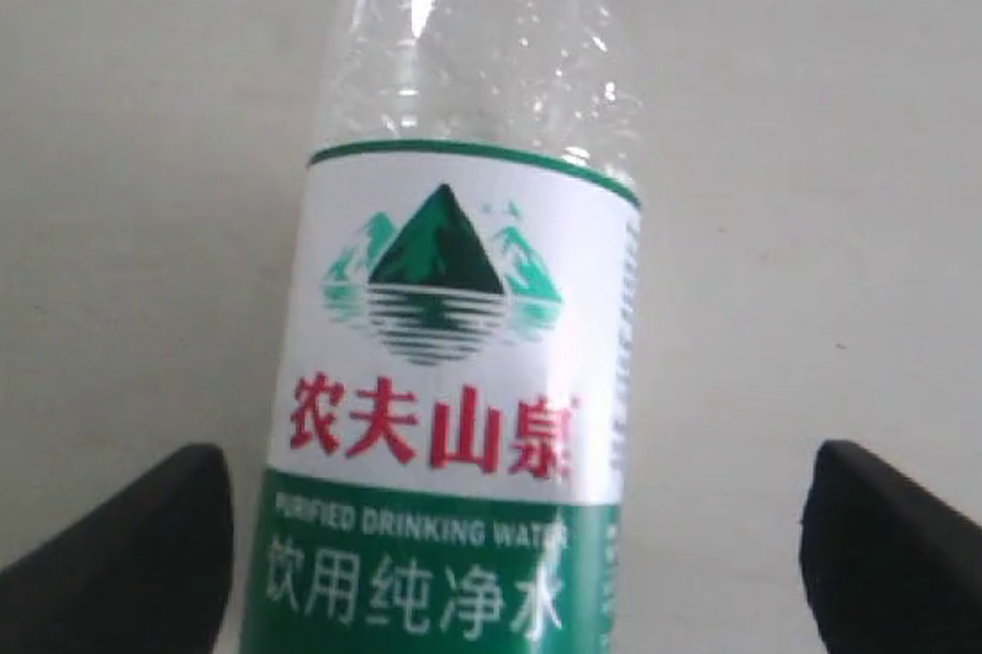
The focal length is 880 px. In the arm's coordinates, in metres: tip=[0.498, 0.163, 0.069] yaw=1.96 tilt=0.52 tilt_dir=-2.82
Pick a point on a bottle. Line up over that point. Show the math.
Bottle: pixel (446, 449)
Going straight down, the gripper lands at: (522, 497)
Error right in the picture ~ -0.011 m
Error up in the picture ~ 0.007 m
Picture right, in the arm's axes = (cos(yaw), sin(yaw)) = (cos(1.96), sin(1.96)) = (-0.379, 0.925)
Picture up, in the arm's axes = (-sin(yaw), cos(yaw)) = (-0.925, -0.379)
Move = error right * picture right + error up * picture up = -0.011 * (-0.379, 0.925) + 0.007 * (-0.925, -0.379) = (-0.002, -0.013) m
Target = tip + move = (0.498, 0.163) + (-0.002, -0.013) = (0.496, 0.150) m
Length of the move = sqrt((-0.002)**2 + (-0.013)**2) = 0.013 m
Lined up to begin with (within 0.02 m)? 0.013 < 0.02, so yes
